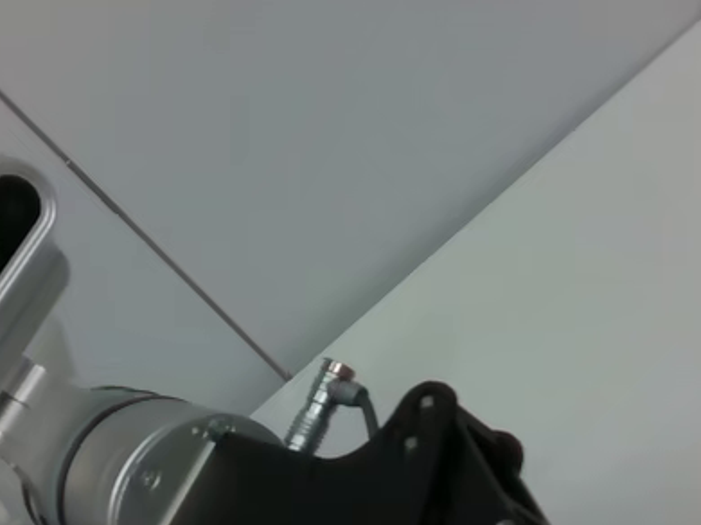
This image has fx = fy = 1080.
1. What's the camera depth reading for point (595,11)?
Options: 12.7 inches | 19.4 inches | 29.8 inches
29.8 inches
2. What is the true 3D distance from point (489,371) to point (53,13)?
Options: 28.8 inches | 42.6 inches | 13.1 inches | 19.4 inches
13.1 inches
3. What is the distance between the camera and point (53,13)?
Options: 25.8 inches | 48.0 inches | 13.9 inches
25.8 inches
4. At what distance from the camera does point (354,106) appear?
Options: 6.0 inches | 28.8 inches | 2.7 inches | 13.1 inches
28.8 inches
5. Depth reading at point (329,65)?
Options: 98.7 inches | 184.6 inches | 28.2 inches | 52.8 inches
28.2 inches
